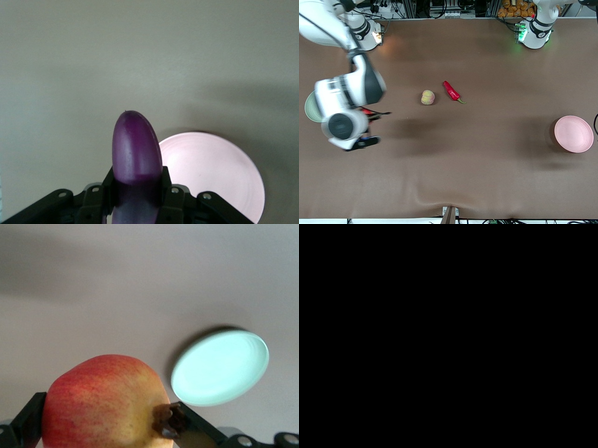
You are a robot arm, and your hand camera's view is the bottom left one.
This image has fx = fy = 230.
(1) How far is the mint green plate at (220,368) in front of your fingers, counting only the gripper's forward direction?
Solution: Approximately 35.0 cm
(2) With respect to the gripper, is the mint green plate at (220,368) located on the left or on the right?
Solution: Right
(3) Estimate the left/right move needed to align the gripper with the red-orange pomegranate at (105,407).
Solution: 0.1 cm to the left
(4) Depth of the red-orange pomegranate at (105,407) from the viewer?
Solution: Approximately 11.8 cm
